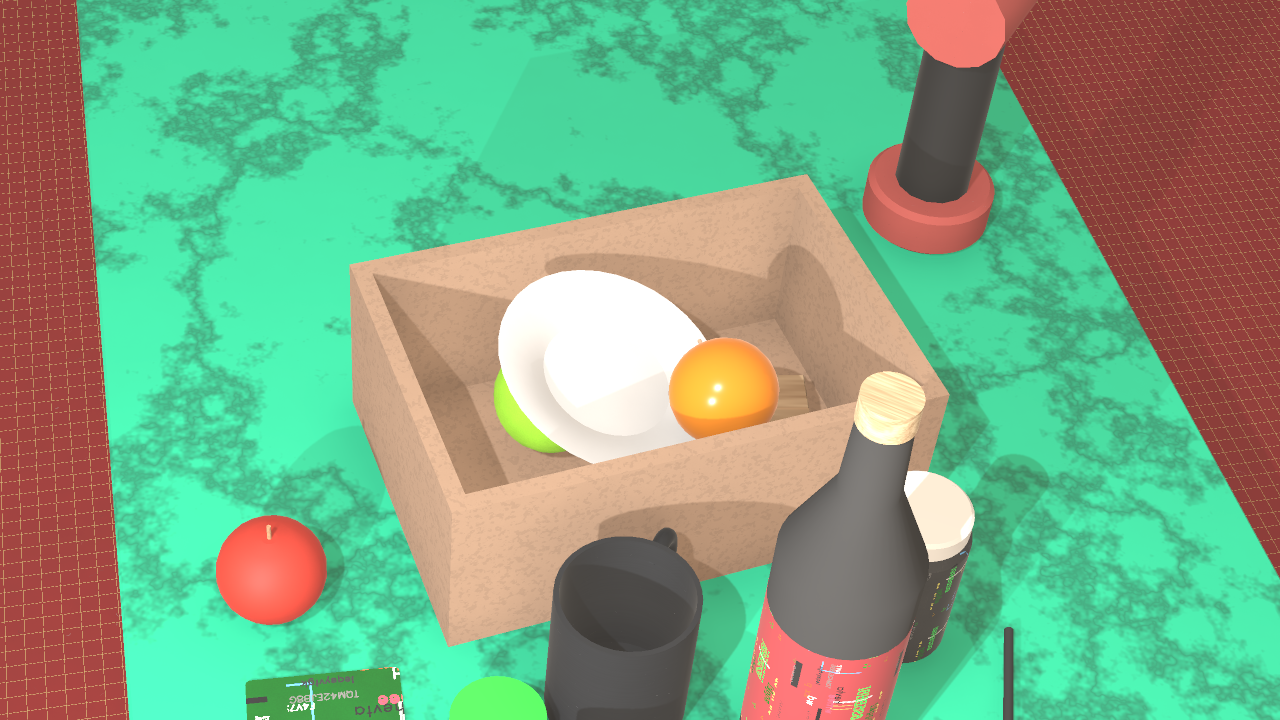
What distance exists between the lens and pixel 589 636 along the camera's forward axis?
118.4 centimetres

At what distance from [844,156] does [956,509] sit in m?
0.442

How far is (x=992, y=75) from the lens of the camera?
136.8 centimetres

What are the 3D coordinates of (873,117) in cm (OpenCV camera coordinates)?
(17.6, -18.2, 155.5)

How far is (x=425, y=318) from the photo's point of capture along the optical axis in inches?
49.84

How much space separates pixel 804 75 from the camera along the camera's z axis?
1583 mm

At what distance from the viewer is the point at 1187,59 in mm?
2782

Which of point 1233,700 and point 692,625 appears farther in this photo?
point 1233,700

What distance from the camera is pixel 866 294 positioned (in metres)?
1.245

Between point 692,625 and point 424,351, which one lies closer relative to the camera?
point 692,625

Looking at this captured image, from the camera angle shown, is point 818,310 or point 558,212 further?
point 558,212

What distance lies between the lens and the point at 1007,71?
273.0 centimetres

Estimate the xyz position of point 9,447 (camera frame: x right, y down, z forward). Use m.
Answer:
(-0.653, 0.091, 2.142)

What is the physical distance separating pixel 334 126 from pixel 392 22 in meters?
0.131

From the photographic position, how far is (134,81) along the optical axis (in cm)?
151.2

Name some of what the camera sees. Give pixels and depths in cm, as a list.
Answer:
- bottle (845, 576): 98.5 cm

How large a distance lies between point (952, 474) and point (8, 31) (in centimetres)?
171.1

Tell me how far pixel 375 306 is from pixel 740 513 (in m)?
0.244
